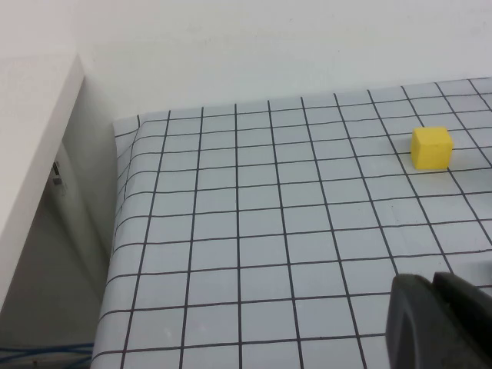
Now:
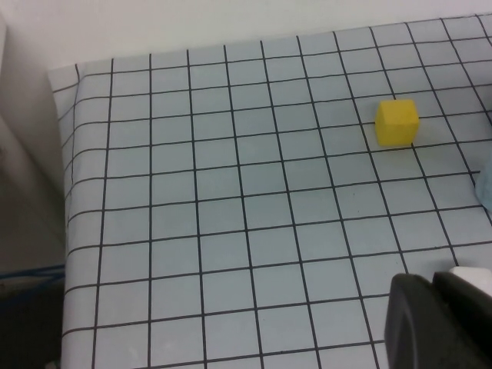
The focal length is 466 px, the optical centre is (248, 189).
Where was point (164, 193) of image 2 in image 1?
[207, 203]
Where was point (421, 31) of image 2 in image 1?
[450, 88]
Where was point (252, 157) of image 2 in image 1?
[292, 178]
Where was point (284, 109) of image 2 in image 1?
[322, 143]
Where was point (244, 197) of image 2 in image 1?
[283, 208]
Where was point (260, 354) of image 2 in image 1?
[297, 339]
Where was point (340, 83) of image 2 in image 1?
[375, 125]
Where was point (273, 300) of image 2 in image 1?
[311, 290]
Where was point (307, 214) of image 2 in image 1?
[345, 222]
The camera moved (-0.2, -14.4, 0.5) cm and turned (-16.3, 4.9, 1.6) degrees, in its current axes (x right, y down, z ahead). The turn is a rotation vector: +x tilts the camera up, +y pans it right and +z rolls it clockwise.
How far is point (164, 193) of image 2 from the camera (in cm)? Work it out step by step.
Same point in image 1: (207, 203)
Lens distortion: small
With the camera's turn undone = (207, 203) rotated by (16.3, -4.9, -1.6) degrees = (163, 69)
Parallax in y = 69 - 193 = -124 px
Pixels from centre = 69 - 189 = -120 px
Depth = (focal length * move down - pixels from centre * move ahead) / parallax = (466 * (-14.4) - (-120) * 0.5) / (-124) = (-6710.4 - (-60)) / (-124) = -6650.4 / (-124) = 53.6 cm
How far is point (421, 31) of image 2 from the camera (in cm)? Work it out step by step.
Same point in image 1: (450, 88)
Lens distortion: small
With the camera's turn undone = (450, 88) rotated by (16.3, -4.9, -1.6) degrees = (418, -64)
Parallax in y = -64 - 31 = -95 px
Pixels from centre = -64 - 189 = -253 px
Depth = (focal length * move down - pixels from centre * move ahead) / parallax = (466 * (-14.4) - (-253) * 0.5) / (-95) = (-6710.4 - (-126.5)) / (-95) = -6583.9 / (-95) = 69.3 cm
